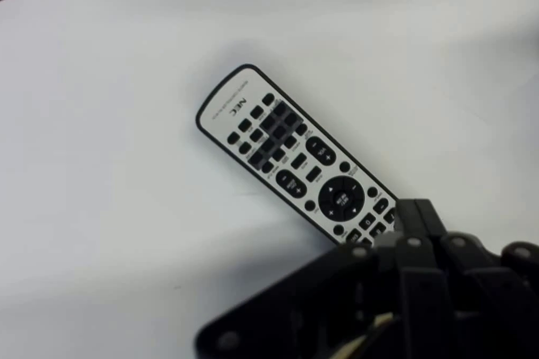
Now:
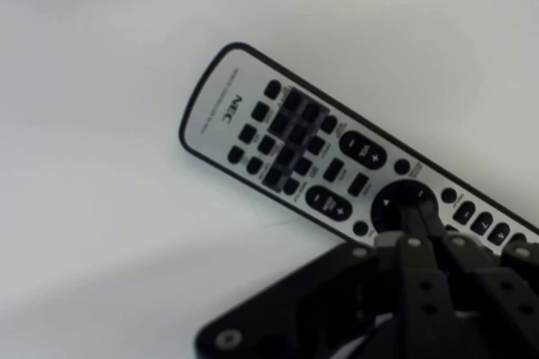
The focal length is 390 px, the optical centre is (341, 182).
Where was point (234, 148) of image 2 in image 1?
[233, 133]
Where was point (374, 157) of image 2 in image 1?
[327, 157]
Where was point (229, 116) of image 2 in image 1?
[234, 111]
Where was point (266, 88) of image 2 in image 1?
[264, 97]
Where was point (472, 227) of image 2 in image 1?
[385, 217]
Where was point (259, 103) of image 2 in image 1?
[257, 106]
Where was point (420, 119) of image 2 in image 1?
[363, 138]
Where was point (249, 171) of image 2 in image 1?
[240, 151]
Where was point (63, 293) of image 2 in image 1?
[78, 217]
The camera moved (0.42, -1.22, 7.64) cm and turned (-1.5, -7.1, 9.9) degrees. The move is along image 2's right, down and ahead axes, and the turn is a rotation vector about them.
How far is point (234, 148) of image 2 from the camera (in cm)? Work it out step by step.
In image 1: (233, 133)
Lens distortion: small
With the camera's turn undone = (233, 133) rotated by (1.5, 7.1, -9.9) degrees = (276, 139)
Parallax in x = 276 - 234 = 42 px
Pixels from centre = 276 - 341 = -65 px
Depth = (focal length × move right - pixels from centre × move ahead) / parallax = (390 × 0.42 - (-65) × 7.64) / 42 = (163.8 - (-496.6)) / 42 = 660.4 / 42 = 15.7 cm
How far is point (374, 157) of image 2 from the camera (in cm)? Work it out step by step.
In image 1: (327, 157)
Lens distortion: small
With the camera's turn undone = (327, 157) rotated by (1.5, 7.1, -9.9) degrees = (370, 145)
Parallax in y = 145 - 157 = -12 px
Pixels from centre = 145 - 182 = -37 px
Depth = (focal length × move down - pixels from centre × move ahead) / parallax = (390 × (-1.22) - (-37) × 7.64) / (-12) = (-475.8 - (-282.68)) / (-12) = -193.12 / (-12) = 16.1 cm
